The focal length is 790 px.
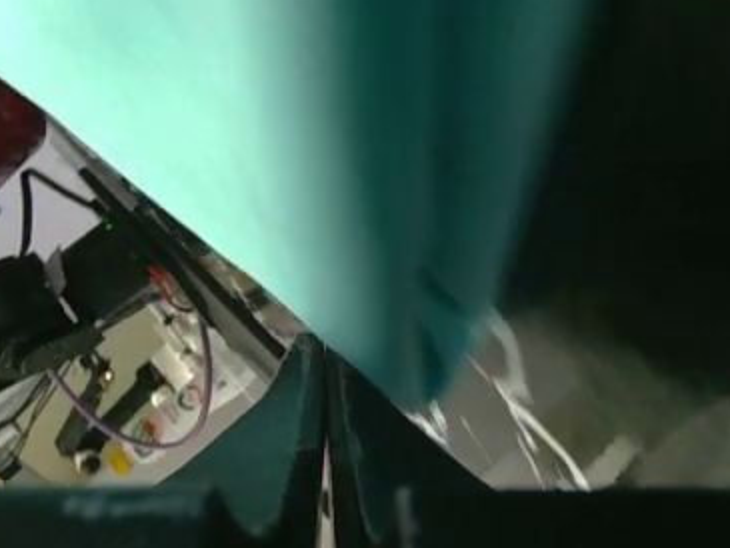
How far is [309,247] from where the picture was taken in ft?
0.367

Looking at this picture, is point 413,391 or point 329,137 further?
point 413,391

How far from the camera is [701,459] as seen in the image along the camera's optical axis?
0.097m

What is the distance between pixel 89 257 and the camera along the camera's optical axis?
57.9cm

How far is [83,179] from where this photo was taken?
0.651m

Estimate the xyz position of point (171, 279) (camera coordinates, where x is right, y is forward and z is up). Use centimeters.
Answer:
(-14.0, 56.0, -0.3)

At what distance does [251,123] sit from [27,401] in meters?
0.925

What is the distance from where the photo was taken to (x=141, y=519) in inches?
1.32

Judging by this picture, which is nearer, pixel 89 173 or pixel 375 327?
pixel 375 327

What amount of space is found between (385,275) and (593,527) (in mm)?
74

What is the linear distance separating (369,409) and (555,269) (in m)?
0.030

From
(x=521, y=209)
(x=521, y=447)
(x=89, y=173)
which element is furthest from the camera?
(x=89, y=173)

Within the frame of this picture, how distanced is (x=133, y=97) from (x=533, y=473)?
0.109m

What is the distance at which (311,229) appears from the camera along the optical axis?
0.109 metres

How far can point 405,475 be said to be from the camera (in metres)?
0.083

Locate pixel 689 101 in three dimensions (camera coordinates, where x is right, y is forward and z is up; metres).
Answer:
(0.025, 0.061, 0.013)

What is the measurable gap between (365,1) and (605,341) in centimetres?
5.0

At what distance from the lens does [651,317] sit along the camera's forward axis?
85mm

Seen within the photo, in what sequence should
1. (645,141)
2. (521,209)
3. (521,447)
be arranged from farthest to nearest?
(521,447), (521,209), (645,141)

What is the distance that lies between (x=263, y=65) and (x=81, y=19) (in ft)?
0.121

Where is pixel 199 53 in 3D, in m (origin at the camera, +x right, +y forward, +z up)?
(-0.022, 0.100, 0.029)

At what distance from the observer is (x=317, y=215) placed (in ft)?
0.348

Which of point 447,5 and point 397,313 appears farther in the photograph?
point 397,313
